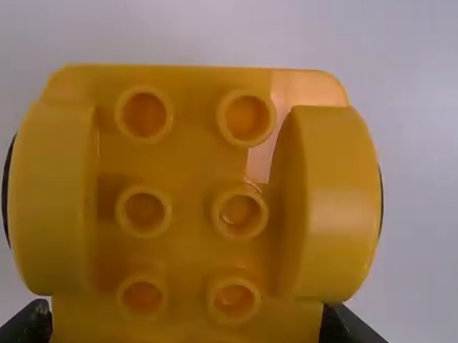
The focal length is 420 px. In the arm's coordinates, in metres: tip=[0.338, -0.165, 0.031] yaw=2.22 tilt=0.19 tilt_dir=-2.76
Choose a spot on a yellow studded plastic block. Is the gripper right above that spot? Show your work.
Yellow studded plastic block: pixel (190, 258)
Spot straight below the gripper: (176, 325)
Offset right in the image ≈ 0.002 m
Offset up in the image ≈ 0.024 m
Image right, in the arm's axes = (cos(yaw), sin(yaw)) = (cos(2.22), sin(2.22)) = (-0.605, 0.797)
Image up, in the arm's axes = (-sin(yaw), cos(yaw)) = (-0.797, -0.605)
Move = offset right * image right + offset up * image up = 0.002 * (-0.605, 0.797) + 0.024 * (-0.797, -0.605) = (-0.020, -0.013) m
New position = tip + move = (0.338, -0.165) + (-0.020, -0.013) = (0.318, -0.178) m
Distance to move = sqrt((-0.020)^2 + (-0.013)^2) = 0.024 m
Lined up (within 0.02 m)? 0.024 >= 0.02, so no
